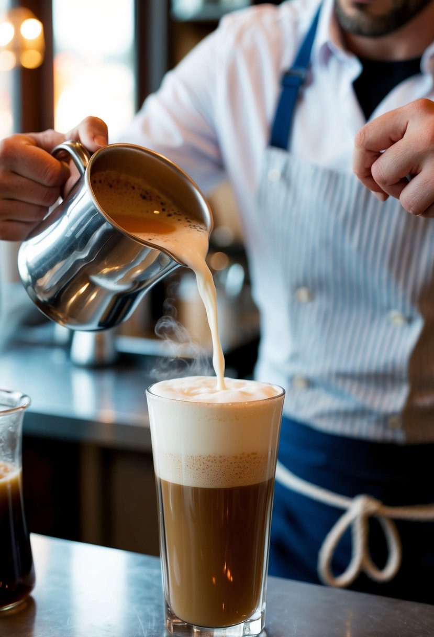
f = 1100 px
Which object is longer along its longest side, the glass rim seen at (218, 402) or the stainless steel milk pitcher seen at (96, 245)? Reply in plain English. The stainless steel milk pitcher is bigger.
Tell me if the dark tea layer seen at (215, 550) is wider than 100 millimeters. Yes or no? No.
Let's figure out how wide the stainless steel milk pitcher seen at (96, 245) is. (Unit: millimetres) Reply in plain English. It measures about 81 millimeters.
